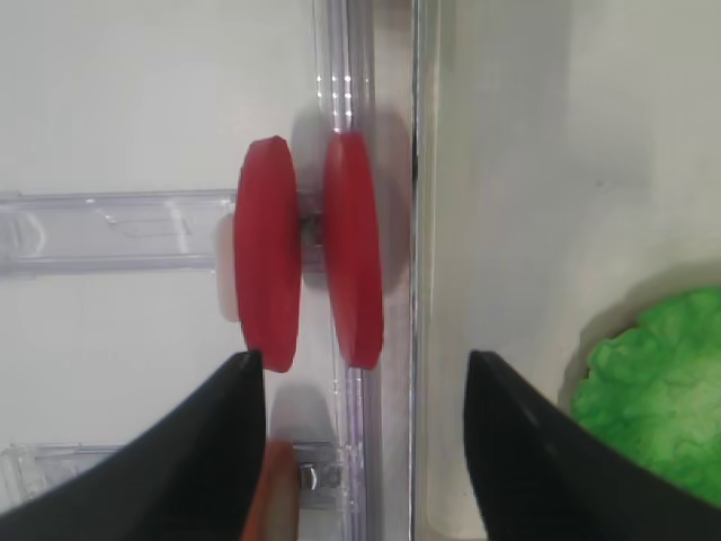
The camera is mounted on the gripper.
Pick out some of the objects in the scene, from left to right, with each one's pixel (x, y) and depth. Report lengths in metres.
1. red oval slice: [267, 237], 0.161 m
2. orange-brown object: [275, 507], 0.213 m
3. red oval slice: [352, 251], 0.158 m
4. green lettuce: [651, 391], 0.237 m

